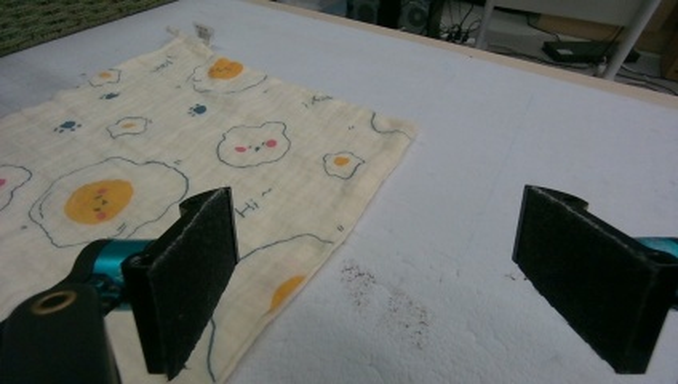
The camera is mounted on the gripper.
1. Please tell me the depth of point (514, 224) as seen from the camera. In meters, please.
I'd say 0.199 m.
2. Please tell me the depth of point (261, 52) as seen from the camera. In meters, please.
I'd say 0.361 m.
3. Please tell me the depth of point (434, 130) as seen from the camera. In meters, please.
I'd say 0.265 m.
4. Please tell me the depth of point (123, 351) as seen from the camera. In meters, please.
I'd say 0.147 m.
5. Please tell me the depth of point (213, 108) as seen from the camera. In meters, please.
I'd say 0.284 m.
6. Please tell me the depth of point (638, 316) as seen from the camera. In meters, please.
I'd say 0.062 m.
